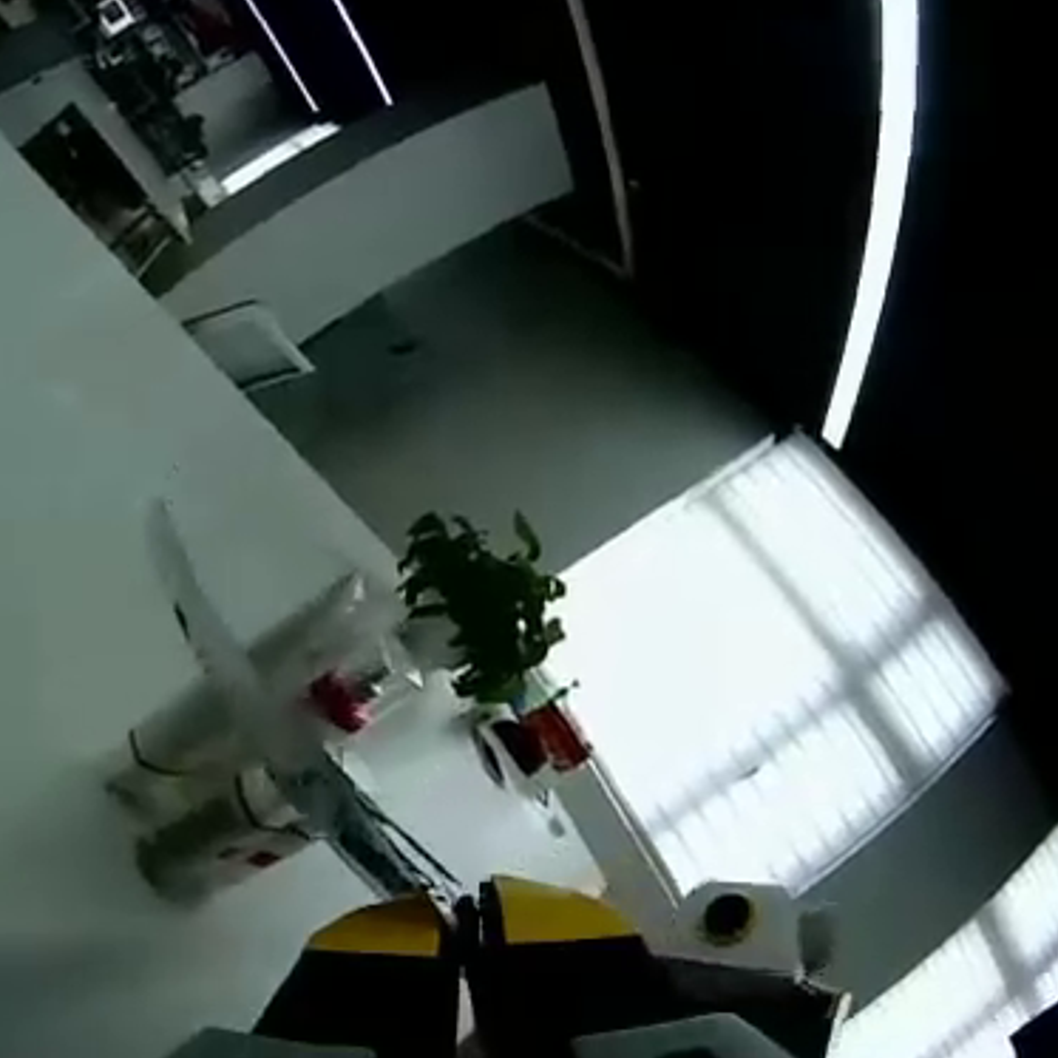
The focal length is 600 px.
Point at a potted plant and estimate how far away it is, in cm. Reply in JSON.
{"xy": [460, 588], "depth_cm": 107.7}
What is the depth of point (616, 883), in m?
2.229
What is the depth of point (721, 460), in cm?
270.8
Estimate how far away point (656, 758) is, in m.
2.395
